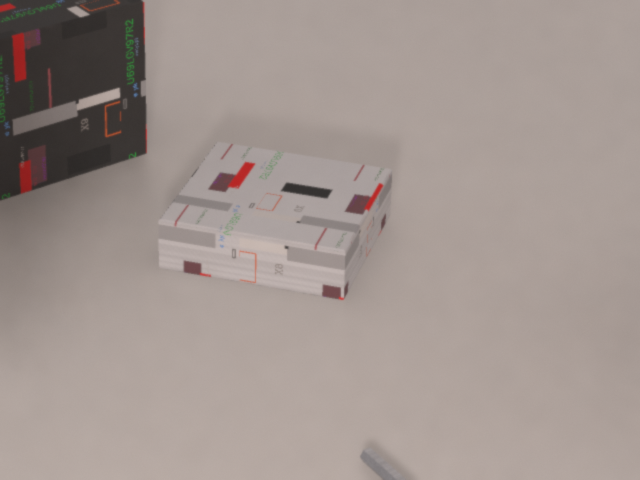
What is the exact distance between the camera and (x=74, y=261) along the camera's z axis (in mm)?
920

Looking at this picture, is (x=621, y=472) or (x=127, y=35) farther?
(x=127, y=35)

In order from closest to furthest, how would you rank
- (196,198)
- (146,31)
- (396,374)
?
(396,374) < (196,198) < (146,31)

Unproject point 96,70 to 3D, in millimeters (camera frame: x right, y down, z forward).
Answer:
(-102, -77, 968)

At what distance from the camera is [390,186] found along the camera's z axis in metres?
0.951

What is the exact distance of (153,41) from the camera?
1.119 meters

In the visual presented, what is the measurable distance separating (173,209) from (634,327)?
202 millimetres

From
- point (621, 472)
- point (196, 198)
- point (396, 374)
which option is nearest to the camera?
point (621, 472)

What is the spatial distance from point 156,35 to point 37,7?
0.563 ft

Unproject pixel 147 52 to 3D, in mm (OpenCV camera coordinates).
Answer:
(-90, -98, 1107)

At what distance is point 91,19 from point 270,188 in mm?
114

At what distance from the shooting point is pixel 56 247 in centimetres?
93.1

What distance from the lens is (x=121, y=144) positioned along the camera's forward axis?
99.6 centimetres

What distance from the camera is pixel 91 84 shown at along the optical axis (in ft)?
3.181

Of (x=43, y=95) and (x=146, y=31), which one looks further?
(x=146, y=31)

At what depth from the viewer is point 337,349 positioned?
86.5 cm

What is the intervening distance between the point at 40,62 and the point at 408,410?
0.808 feet

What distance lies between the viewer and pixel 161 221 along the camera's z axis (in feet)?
2.966

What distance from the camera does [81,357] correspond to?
85.5 cm

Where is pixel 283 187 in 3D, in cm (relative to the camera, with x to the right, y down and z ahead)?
(-1.6, -2.3, 93.1)

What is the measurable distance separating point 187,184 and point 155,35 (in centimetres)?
21.3

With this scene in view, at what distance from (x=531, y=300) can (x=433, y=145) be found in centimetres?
14.6
